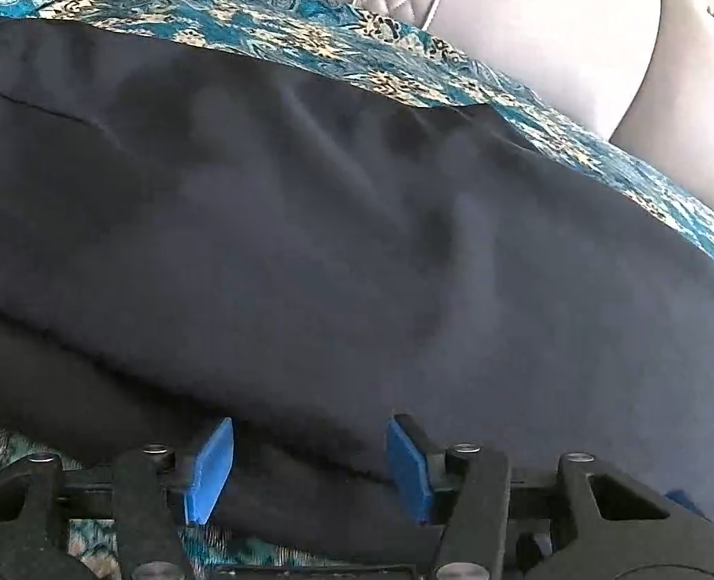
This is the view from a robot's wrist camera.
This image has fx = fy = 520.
Given pixel (x=221, y=76) and pixel (x=318, y=260), the farther one from the lens is pixel (x=221, y=76).
Pixel (x=485, y=333) and pixel (x=359, y=428) are eight centimetres apart.
The segment joining pixel (x=434, y=299) and pixel (x=318, y=260) has a length of five centimetres.
Relative to the camera, pixel (x=434, y=299) sits at a depth of twenty-one centimetres.
